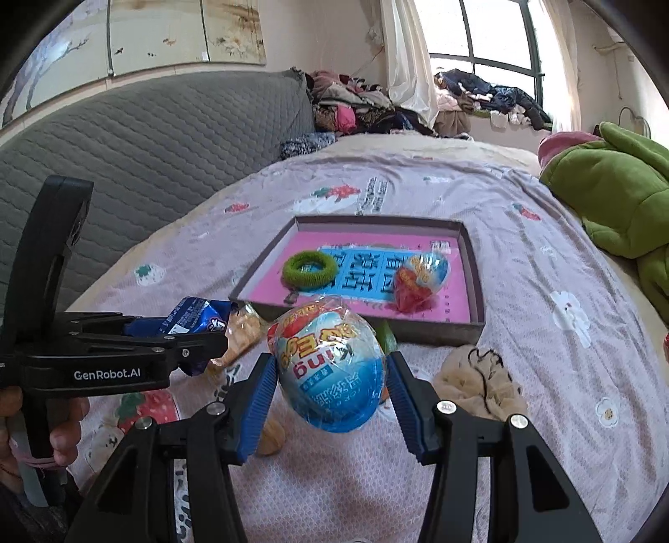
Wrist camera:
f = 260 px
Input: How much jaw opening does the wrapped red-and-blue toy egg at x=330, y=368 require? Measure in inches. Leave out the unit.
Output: 1.9
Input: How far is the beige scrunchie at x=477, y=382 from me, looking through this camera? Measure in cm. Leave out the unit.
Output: 15.5
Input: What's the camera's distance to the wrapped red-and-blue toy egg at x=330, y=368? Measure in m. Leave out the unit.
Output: 0.101
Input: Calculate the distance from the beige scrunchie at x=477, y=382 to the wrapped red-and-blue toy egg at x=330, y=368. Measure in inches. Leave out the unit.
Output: 4.8
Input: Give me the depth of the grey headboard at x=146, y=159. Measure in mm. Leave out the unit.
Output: 583
